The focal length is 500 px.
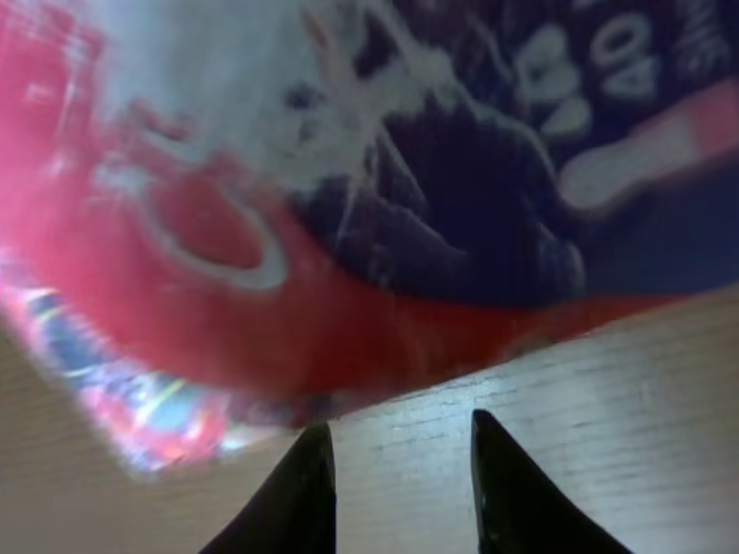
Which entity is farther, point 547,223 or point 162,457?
point 162,457

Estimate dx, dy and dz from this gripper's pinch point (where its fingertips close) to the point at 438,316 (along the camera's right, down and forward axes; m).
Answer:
(0.013, -0.025, 0.023)

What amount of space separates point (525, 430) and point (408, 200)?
67mm

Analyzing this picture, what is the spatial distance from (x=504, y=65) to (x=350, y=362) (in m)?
0.078

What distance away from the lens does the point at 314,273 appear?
0.119 m

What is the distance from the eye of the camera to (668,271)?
0.337ft

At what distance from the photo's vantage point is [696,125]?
0.090m

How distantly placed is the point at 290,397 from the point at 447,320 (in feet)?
0.164

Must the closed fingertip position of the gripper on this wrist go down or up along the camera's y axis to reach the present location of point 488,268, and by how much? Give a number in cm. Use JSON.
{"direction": "up", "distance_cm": 3.6}

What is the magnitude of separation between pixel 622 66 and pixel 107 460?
18.4 centimetres

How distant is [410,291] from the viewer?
0.117 m

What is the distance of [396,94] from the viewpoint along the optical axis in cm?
9.9

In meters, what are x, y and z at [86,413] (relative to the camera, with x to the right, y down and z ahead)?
(-0.088, 0.043, 0.159)

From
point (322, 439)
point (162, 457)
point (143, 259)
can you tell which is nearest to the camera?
point (322, 439)

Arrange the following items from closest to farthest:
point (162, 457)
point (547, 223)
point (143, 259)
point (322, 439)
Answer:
point (322, 439), point (547, 223), point (143, 259), point (162, 457)

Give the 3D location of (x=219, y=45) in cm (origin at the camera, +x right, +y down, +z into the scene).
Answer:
(-3.0, -4.6, 10.0)

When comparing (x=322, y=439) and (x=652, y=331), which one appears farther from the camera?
(x=652, y=331)

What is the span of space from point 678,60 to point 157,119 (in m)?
0.104

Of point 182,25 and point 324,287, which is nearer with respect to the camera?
point 182,25

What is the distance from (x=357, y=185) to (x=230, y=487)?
110mm

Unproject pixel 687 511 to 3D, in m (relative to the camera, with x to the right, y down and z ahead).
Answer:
(0.084, 0.062, 0.127)

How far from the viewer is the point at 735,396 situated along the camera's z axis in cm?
11.1

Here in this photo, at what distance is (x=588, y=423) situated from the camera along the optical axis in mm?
122

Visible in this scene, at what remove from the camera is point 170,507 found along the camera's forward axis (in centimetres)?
17.2

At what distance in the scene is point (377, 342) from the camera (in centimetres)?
12.5

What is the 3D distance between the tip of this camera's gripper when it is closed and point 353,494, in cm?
6.4

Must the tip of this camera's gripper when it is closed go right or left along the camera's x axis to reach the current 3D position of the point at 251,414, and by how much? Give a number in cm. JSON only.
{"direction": "left", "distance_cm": 3.7}
